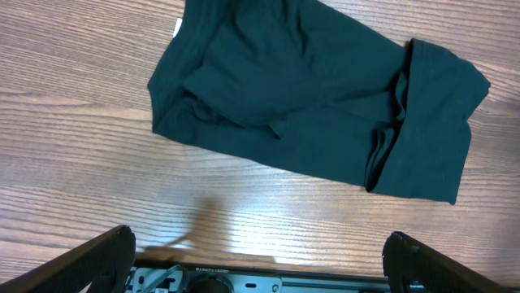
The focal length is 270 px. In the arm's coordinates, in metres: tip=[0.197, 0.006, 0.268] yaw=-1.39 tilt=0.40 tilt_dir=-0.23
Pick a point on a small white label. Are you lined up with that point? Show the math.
Small white label: at (179, 19)
Going straight down, the gripper lands at: (227, 152)
Gap right in the picture ~ -0.061 m
Gap up in the picture ~ 0.176 m
Picture right, in the arm's axes = (cos(yaw), sin(yaw)) = (cos(-1.39), sin(-1.39)) = (0.180, -0.984)
Picture up, in the arm's axes = (-sin(yaw), cos(yaw)) = (0.984, 0.180)
Move = gap right * picture right + gap up * picture up = -0.061 * (0.180, -0.984) + 0.176 * (0.984, 0.180) = (0.162, 0.092) m
Goal = tip + move = (0.197, 0.006) + (0.162, 0.092) = (0.359, 0.098) m
Length of the move = sqrt(0.162**2 + 0.092**2) = 0.186 m
Lined up (within 0.02 m)? 0.186 >= 0.02, so no
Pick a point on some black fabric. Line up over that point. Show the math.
Black fabric: at (286, 89)
Going straight down, the gripper lands at: (227, 152)
Gap right in the picture ~ 0.082 m
Gap up in the picture ~ 0.088 m
Picture right, in the arm's axes = (cos(yaw), sin(yaw)) = (cos(-1.39), sin(-1.39)) = (0.180, -0.984)
Picture up, in the arm's axes = (-sin(yaw), cos(yaw)) = (0.984, 0.180)
Move = gap right * picture right + gap up * picture up = 0.082 * (0.180, -0.984) + 0.088 * (0.984, 0.180) = (0.101, -0.065) m
Goal = tip + move = (0.197, 0.006) + (0.101, -0.065) = (0.298, -0.059) m
Length of the move = sqrt(0.101**2 + (-0.065)**2) = 0.120 m
Lined up before the move (within 0.02 m)? 0.120 >= 0.02, so no
